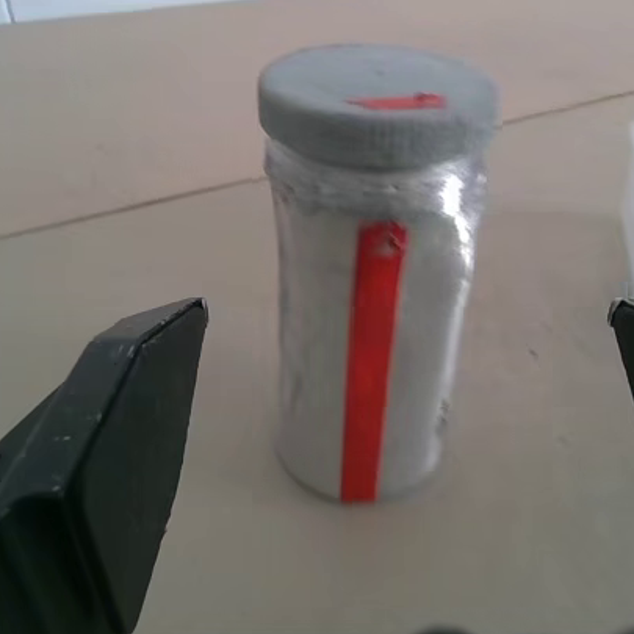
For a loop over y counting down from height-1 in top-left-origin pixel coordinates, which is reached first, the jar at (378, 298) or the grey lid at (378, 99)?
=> the jar
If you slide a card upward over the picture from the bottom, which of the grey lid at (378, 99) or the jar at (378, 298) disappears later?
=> the grey lid
